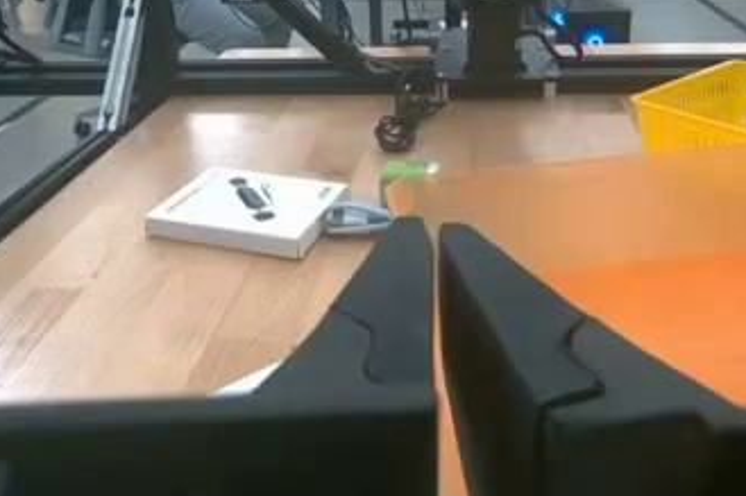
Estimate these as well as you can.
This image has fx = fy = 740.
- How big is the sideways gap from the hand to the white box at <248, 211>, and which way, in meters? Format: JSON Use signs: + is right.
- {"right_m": -0.103}
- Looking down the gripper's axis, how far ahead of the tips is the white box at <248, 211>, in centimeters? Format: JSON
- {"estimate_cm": 34.8}
